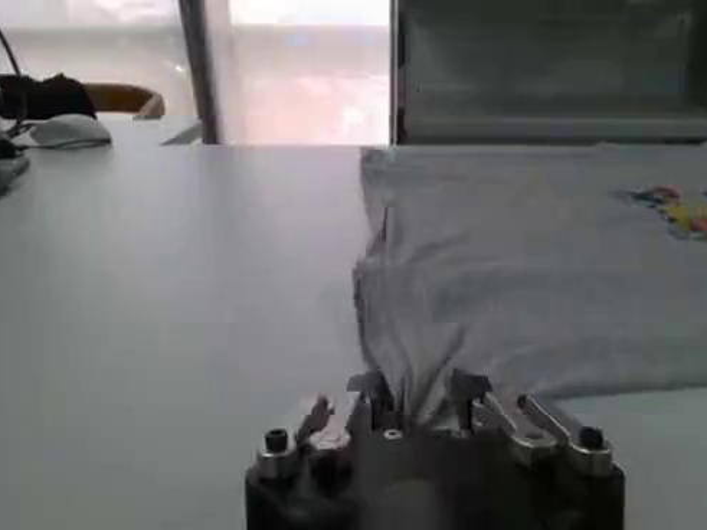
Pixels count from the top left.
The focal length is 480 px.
[request] Report the depth value at the point at (163,141).
[reply] 0.72 metres
[request] depth from camera for the point at (91,94)
[reply] 1.66 metres
[request] Is the point at (42,300) in front of the point at (372,90), as seen from the camera? Return a boolean.
[reply] true
